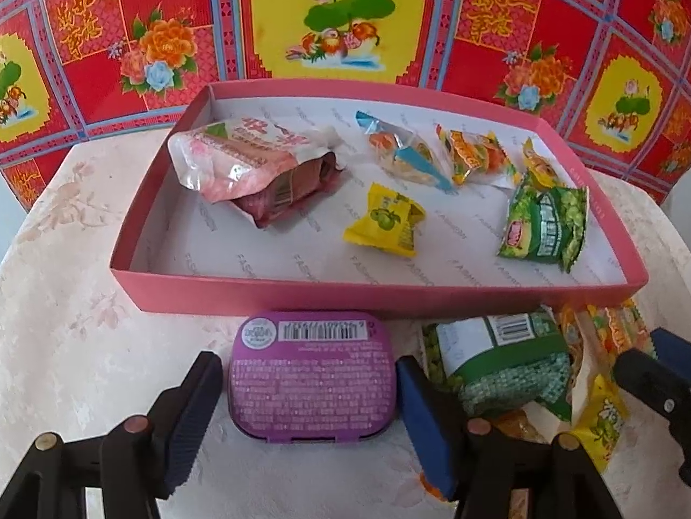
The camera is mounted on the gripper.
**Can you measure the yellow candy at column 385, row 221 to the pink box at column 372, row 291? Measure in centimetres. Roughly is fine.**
5 cm

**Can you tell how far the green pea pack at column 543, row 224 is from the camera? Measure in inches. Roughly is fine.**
5 in

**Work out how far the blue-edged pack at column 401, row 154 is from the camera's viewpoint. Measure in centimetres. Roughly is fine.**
16 cm

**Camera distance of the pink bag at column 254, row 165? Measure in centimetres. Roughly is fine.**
13 cm

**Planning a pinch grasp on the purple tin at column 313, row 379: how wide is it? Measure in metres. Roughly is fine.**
0.06 m

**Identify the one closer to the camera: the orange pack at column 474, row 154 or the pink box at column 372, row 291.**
The pink box

